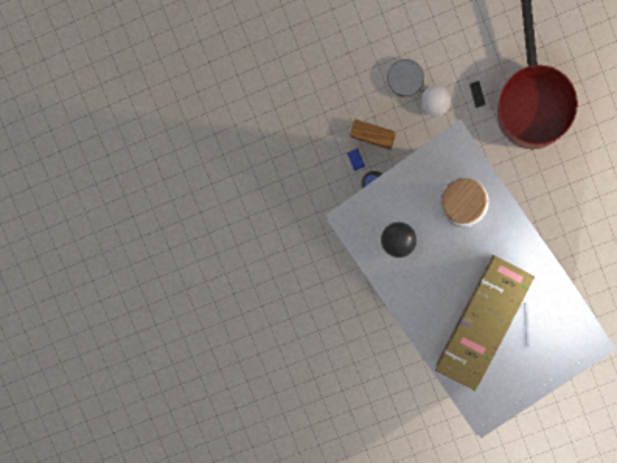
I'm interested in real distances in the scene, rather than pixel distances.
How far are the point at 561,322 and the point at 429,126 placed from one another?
66.7 centimetres

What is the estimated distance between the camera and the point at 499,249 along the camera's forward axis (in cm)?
114.0

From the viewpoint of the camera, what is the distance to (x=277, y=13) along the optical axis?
5.629 feet

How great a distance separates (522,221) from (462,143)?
0.16 m

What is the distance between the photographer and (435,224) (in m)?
1.16

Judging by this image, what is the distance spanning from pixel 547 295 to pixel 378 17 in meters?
0.84

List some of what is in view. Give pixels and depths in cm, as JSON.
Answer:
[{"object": "pot", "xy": [535, 95], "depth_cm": 158.7}, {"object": "block", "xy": [372, 134], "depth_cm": 162.4}, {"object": "box", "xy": [484, 322], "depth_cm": 107.1}, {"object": "ball", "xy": [435, 100], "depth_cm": 157.2}]

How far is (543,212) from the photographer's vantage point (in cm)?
158.1

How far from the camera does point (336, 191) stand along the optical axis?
1.68 m

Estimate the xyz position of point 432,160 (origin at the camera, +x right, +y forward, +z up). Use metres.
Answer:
(0.207, 1.166, 0.117)

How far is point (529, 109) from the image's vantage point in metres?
1.59

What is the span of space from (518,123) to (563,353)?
66.0cm

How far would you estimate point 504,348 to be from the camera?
1135 mm

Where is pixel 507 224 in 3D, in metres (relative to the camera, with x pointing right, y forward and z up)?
(0.329, 1.139, 0.013)

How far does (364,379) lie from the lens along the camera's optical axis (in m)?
1.66
